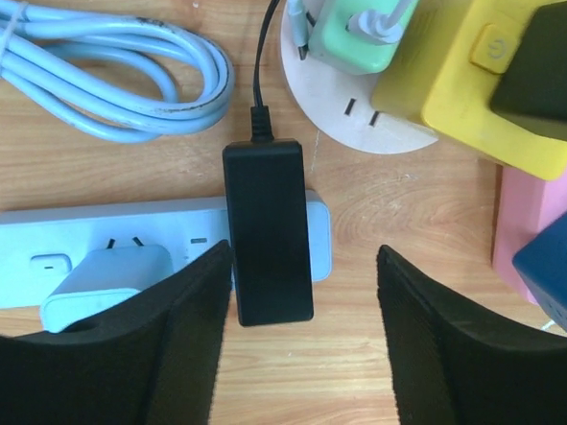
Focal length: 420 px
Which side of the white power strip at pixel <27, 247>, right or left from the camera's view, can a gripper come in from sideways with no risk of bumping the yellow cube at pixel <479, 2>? left
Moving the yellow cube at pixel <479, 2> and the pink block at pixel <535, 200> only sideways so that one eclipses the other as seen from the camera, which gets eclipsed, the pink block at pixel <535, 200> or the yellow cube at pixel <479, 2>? the pink block
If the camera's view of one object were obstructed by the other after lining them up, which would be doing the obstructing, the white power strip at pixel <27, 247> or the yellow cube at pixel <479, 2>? the yellow cube
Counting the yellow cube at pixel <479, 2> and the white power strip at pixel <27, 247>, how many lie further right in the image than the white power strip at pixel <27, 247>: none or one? one
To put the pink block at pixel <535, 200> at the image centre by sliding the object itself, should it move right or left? left
